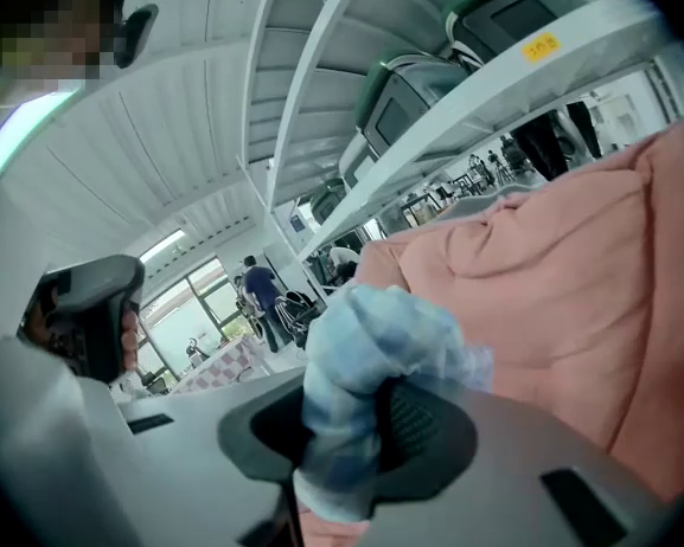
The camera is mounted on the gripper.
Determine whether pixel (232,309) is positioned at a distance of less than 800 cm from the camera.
Yes

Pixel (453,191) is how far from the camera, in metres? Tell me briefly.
The camera sees pixel (453,191) at a depth of 2.960 m.

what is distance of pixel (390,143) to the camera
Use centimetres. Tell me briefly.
Pixel (390,143) has a depth from the camera of 43.0 cm.

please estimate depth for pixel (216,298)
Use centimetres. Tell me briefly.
From the viewpoint of this photo, pixel (216,298) is 384.3 cm away.

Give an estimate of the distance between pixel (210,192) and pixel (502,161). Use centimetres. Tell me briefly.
The segment joining pixel (210,192) and pixel (502,161) has a length of 545.8 cm.

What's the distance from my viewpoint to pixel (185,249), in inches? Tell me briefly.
The distance between the lens and pixel (185,249) is 129.2 in.

